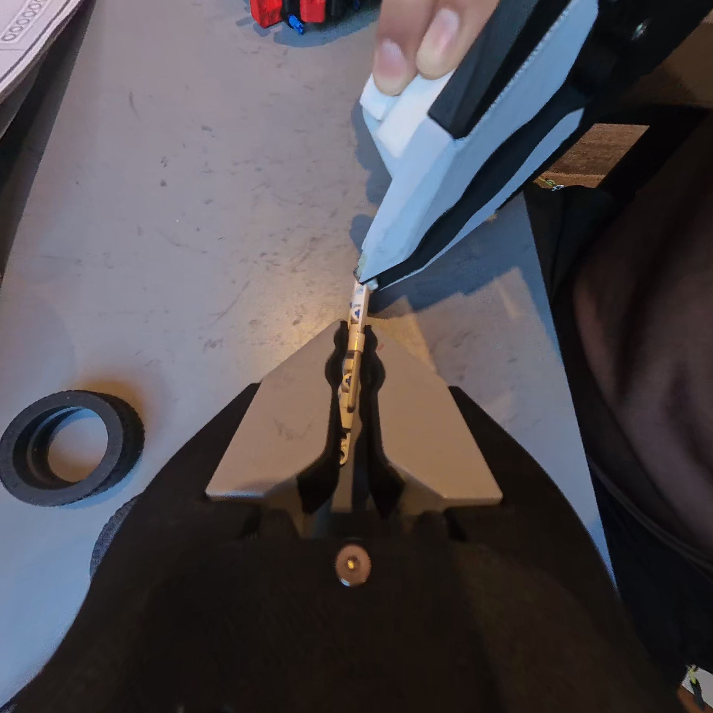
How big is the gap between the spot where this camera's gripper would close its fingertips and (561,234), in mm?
268

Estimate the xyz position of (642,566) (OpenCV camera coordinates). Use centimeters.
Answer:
(22.1, 16.2, 23.1)

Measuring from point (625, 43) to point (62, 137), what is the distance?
24.6 cm

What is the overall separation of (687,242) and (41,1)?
1.335 ft

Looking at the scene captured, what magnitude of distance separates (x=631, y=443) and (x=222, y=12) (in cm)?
40.6

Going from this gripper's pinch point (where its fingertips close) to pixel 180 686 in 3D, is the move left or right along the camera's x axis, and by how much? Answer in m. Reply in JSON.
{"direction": "left", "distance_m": 0.022}

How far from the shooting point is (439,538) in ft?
0.185

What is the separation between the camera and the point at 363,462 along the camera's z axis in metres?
0.140

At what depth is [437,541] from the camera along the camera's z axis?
2.08 inches

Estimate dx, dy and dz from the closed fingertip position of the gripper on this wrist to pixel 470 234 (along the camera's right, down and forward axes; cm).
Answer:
(6.8, -5.7, 2.6)

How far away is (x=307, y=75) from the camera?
18.9cm

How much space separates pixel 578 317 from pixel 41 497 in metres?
0.350

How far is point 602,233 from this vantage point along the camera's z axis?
0.887 feet

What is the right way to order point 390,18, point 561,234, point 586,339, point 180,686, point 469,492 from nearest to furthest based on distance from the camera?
point 180,686 < point 469,492 < point 390,18 < point 586,339 < point 561,234

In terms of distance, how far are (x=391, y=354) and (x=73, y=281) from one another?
154 millimetres

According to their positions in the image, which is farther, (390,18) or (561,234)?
(561,234)

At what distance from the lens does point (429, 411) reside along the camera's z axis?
8.5cm

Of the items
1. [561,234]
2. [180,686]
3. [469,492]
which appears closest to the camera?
[180,686]

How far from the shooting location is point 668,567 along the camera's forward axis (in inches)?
9.09

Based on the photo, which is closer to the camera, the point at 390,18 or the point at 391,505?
the point at 390,18

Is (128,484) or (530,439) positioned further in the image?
(530,439)

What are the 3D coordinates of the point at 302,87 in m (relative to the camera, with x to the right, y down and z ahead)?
(-0.034, -0.167, 0.186)

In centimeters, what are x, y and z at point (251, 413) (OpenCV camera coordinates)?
(-3.0, 1.6, 8.5)

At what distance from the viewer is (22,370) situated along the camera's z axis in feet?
0.425

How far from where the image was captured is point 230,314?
148 millimetres

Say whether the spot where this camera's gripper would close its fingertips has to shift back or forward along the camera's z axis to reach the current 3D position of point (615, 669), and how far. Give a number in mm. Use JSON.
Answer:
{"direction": "back", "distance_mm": 112}

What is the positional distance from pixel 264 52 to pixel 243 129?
6.1 cm
